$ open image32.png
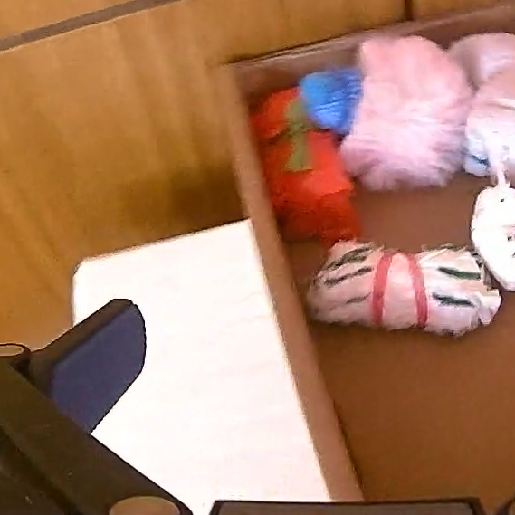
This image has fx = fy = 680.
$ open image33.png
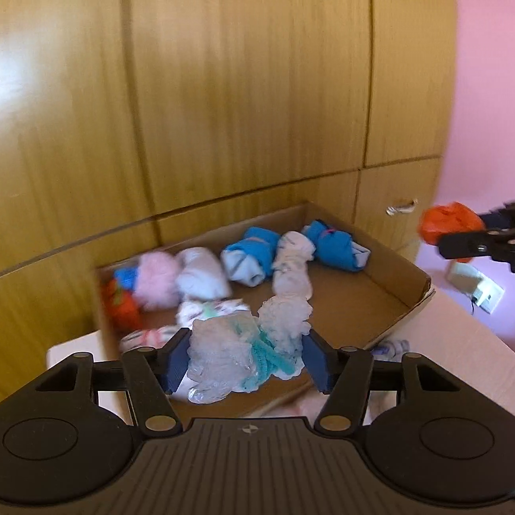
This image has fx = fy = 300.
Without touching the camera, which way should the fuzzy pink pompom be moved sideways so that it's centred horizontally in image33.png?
right

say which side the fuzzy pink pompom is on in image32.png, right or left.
right

